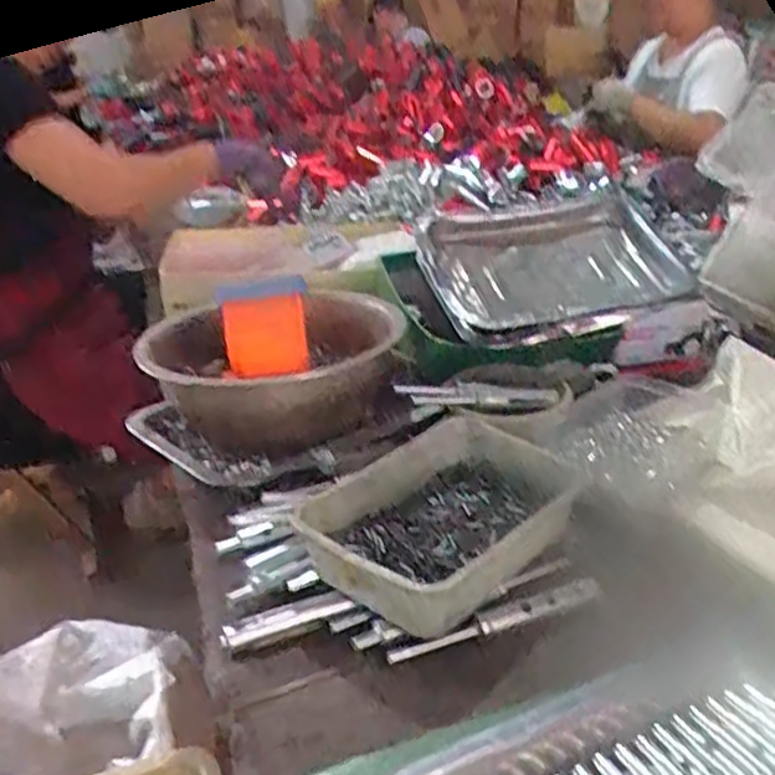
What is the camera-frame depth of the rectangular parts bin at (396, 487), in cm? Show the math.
Edges: (334, 589), (557, 458)
Physical size parallel to the image plane: about 17.4 cm
Size in pixels = sqrt((557 - 334)^2 + (589 - 458)^2) = 259 px
Focal length: about 770 px
Distance from the camera = focal length * physical size / size in pixels = 770 * 17.4 / 259 = 51.7 cm
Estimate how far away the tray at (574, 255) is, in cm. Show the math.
Edges: (431, 289), (674, 251)
Physical size parallel to the image plane: about 25.5 cm
Size in pixels = sqrt((674 - 431)^2 + (289 - 251)^2) = 246 px
Distance from the camera = focal length * physical size / size in pixels = 770 * 25.5 / 246 = 79.8 cm
